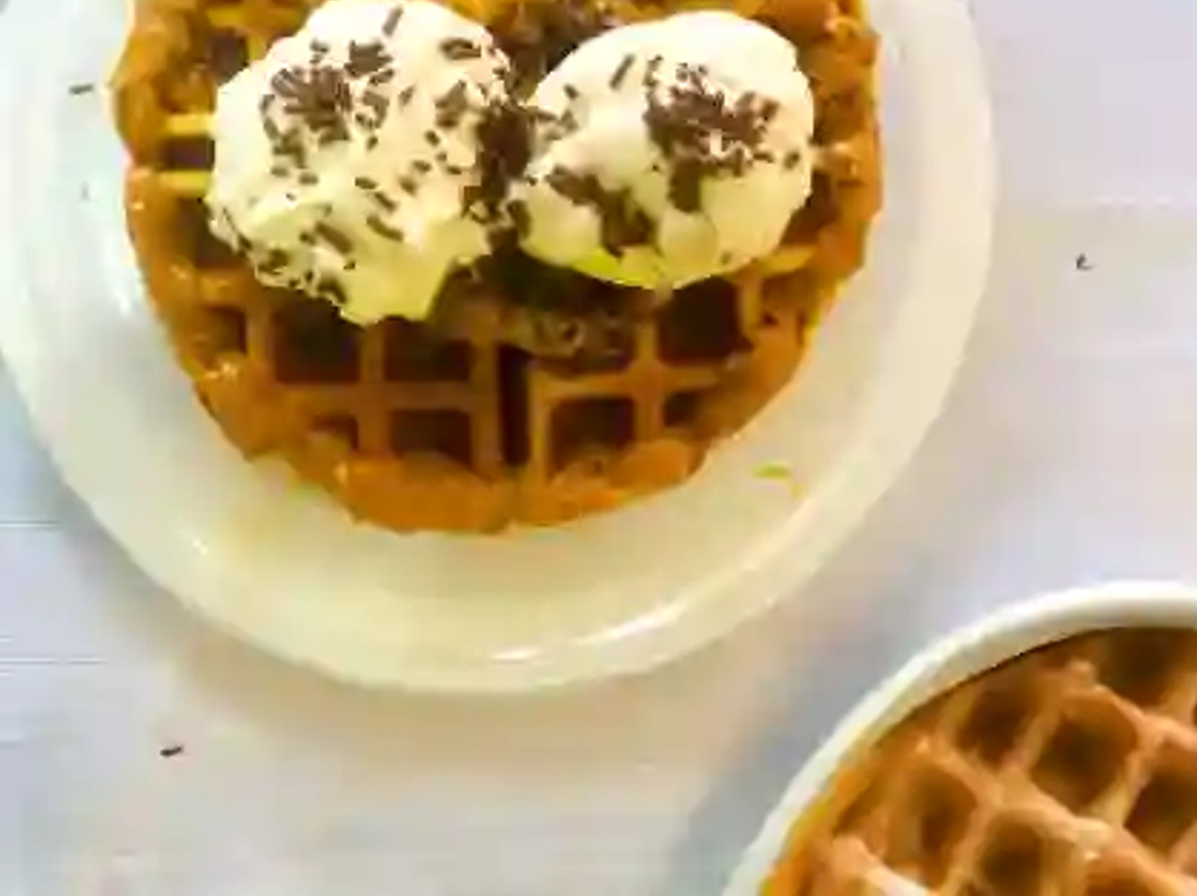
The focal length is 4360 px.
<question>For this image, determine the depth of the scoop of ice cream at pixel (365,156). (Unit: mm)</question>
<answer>approximately 942 mm</answer>
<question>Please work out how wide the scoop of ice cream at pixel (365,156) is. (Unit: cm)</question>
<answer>approximately 6 cm</answer>
